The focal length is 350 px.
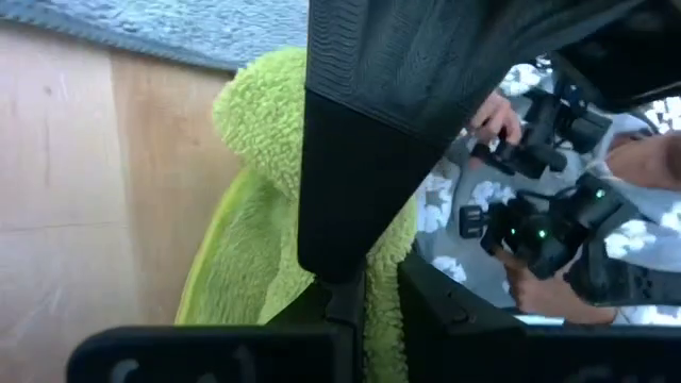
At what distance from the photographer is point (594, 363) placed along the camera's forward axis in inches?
1.39

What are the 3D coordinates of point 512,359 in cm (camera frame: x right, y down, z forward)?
(1.8, 1.8, 3.7)

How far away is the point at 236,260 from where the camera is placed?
101mm

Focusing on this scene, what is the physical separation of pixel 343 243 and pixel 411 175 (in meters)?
0.022

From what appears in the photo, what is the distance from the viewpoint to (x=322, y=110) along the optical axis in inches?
2.40

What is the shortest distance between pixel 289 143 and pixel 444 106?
3.9cm

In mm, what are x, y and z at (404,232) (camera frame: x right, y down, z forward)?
(16, 10, 91)

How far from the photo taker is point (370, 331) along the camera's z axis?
0.270ft

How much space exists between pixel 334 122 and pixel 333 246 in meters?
0.029

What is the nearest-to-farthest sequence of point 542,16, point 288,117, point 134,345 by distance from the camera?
point 134,345 < point 542,16 < point 288,117

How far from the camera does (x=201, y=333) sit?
3.5 cm

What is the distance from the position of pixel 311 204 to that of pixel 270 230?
0.116 ft

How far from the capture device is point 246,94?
85 millimetres

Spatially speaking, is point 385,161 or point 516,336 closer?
point 516,336

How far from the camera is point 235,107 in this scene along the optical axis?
86 mm

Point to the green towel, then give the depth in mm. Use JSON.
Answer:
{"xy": [380, 309], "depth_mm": 83}

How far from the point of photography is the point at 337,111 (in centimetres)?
6.1
